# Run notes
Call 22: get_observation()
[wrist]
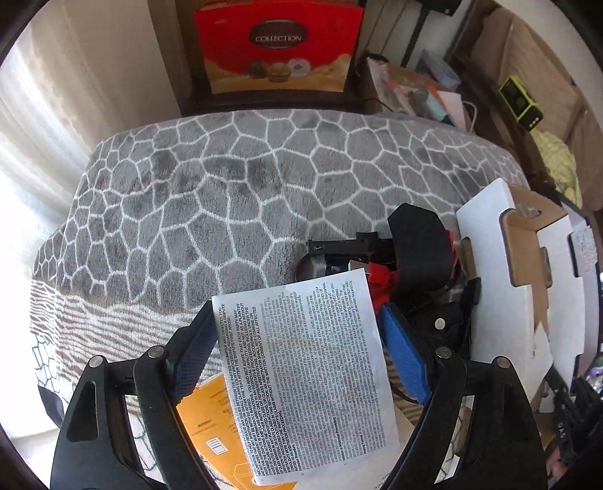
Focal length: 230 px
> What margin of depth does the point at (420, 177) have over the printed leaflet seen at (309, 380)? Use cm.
9.9
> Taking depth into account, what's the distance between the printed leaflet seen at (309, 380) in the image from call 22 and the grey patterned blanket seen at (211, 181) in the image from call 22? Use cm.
15.4
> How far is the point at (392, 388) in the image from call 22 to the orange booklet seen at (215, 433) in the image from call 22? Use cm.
11.5
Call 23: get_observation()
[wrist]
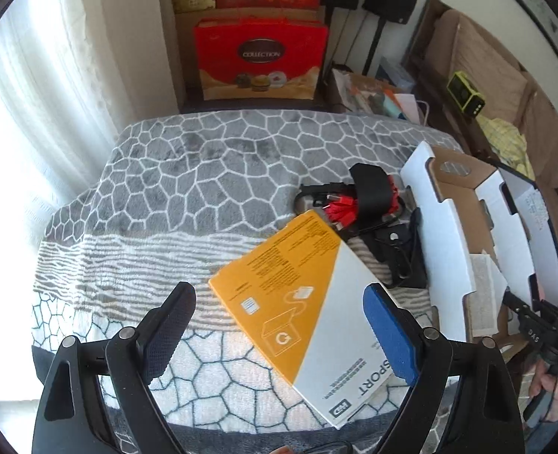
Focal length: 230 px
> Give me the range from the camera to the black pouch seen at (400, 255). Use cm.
19.8
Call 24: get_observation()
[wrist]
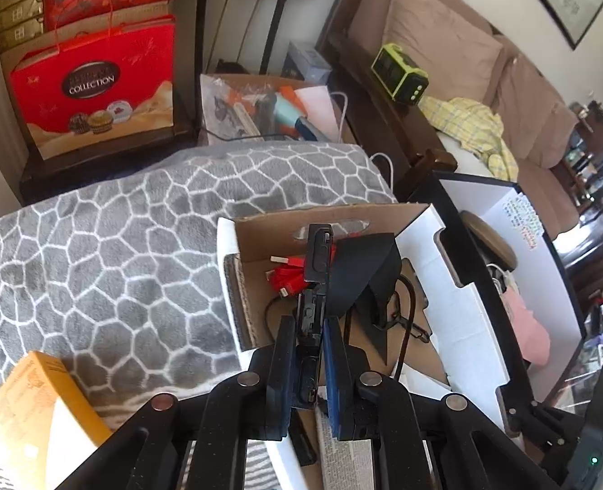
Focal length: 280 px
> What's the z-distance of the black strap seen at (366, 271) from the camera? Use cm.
18.5
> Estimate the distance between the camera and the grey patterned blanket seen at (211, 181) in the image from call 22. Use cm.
17.0
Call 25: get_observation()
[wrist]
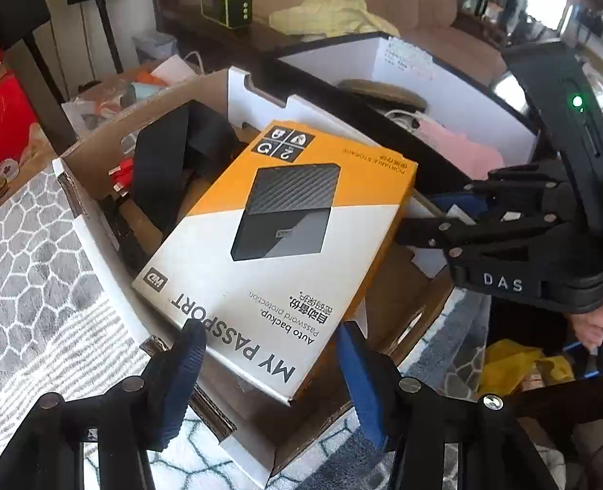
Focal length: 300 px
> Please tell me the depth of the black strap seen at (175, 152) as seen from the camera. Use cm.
19.6
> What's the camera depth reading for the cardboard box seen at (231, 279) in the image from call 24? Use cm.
15.5
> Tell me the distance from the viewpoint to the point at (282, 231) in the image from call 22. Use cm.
16.0
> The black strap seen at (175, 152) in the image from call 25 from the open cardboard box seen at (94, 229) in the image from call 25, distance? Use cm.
8.3
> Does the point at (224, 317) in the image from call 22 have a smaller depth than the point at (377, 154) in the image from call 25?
Yes.
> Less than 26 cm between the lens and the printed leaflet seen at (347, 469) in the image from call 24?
Yes.
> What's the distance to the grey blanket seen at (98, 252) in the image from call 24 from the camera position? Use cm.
18.5
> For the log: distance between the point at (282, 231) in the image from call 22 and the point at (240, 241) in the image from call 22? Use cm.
3.0
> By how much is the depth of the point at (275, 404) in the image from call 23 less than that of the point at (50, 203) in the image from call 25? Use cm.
6.1
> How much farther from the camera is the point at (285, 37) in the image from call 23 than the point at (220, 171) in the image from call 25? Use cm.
19.6
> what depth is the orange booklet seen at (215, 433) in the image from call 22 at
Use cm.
8.1
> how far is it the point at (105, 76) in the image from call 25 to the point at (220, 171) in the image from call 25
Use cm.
93.3
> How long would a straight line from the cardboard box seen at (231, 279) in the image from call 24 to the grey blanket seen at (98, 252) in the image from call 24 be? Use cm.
13.1
